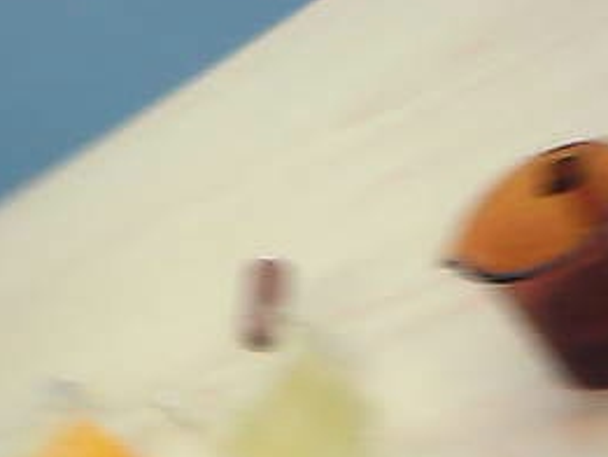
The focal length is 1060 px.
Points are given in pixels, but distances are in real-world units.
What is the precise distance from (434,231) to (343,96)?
178 mm

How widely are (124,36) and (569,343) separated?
1.759m

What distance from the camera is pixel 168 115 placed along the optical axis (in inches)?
31.95

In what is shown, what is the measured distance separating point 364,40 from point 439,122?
0.467 ft

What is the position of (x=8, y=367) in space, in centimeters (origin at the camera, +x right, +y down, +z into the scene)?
(-19.1, 8.9, 66.7)

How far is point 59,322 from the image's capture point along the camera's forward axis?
0.665 meters

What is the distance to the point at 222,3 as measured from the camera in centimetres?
195.0

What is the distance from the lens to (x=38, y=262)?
768mm

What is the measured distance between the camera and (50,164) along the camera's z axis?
223.9 centimetres

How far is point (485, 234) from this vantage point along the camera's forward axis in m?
0.361

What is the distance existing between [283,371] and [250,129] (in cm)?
29.9

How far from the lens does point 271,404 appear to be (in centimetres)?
40.8

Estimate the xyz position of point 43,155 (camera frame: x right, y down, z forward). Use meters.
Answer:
(-0.551, -0.159, 2.227)

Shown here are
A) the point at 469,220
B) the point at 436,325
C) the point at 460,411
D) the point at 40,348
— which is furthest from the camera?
the point at 40,348

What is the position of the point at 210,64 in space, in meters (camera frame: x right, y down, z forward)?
(-0.176, -0.306, 2.023)

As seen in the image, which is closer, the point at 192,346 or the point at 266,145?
the point at 192,346

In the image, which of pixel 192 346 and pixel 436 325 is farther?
pixel 192 346

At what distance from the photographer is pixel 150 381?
0.541 m

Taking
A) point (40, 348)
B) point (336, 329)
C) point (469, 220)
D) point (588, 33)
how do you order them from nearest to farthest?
point (469, 220), point (336, 329), point (588, 33), point (40, 348)

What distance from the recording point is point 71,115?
2.147 m

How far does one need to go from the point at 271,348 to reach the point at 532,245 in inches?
4.81

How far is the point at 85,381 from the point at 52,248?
207mm

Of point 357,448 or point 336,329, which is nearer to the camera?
point 357,448
